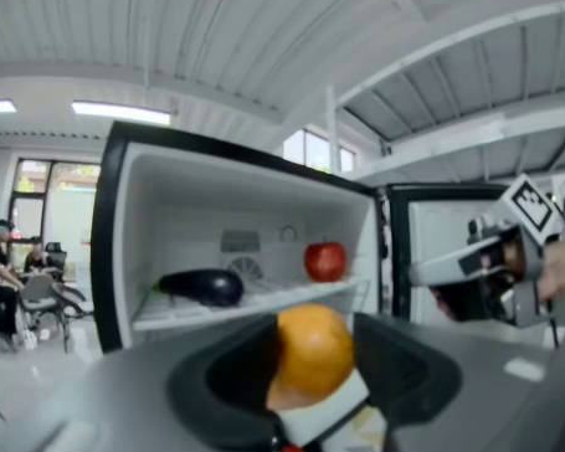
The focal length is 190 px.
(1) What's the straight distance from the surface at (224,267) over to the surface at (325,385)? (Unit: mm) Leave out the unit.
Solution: 324
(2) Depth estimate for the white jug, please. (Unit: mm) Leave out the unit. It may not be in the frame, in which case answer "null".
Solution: null
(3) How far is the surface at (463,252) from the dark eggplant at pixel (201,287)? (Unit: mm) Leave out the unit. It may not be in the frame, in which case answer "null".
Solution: 272
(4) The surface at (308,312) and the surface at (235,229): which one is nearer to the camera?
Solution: surface at (308,312)
